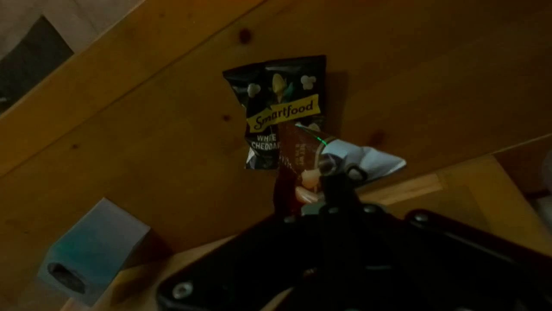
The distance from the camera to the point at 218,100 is 0.46 m.
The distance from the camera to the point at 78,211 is 0.66 m.
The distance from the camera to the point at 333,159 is 0.17 m.
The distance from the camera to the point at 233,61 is 0.43 m.
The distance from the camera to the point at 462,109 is 0.40 m.
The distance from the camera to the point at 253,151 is 0.45 m.
